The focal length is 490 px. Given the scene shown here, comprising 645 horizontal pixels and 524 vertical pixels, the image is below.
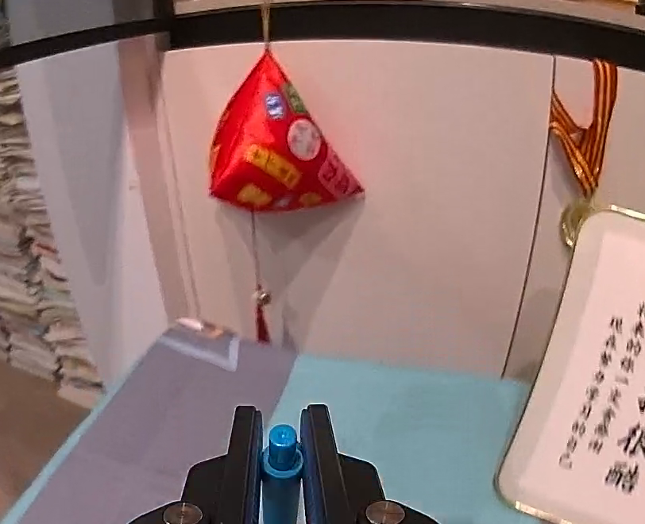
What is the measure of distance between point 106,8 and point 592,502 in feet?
2.472

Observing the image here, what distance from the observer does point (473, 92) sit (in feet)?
1.754

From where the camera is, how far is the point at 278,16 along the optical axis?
577 millimetres

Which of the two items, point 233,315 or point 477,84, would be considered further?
point 233,315

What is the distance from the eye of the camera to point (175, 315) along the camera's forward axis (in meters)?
0.804

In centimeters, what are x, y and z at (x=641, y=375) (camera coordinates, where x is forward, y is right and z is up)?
(29.6, 23.5, -7.8)

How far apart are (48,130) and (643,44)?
2.779 feet

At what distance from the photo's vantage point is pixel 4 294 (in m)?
1.094

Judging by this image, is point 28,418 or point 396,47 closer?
point 396,47

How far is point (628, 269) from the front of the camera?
0.998 feet

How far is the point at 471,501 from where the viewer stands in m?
0.353

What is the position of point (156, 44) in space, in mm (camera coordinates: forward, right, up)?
(626, -232, 318)

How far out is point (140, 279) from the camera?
0.761m

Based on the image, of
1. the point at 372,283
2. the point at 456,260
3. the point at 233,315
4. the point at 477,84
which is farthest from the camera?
the point at 233,315

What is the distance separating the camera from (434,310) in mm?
693

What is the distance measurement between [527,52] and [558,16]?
0.065 meters

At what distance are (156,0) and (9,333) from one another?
1.049 m

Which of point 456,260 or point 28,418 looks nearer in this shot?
point 456,260

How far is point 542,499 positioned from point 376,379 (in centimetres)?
21.1

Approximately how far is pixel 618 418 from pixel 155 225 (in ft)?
2.149

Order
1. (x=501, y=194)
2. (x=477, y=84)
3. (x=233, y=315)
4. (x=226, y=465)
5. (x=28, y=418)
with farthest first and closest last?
1. (x=28, y=418)
2. (x=233, y=315)
3. (x=501, y=194)
4. (x=477, y=84)
5. (x=226, y=465)

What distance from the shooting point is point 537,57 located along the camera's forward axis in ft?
1.615

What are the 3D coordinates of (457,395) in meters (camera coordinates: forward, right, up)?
(0.461, 0.136, -0.131)
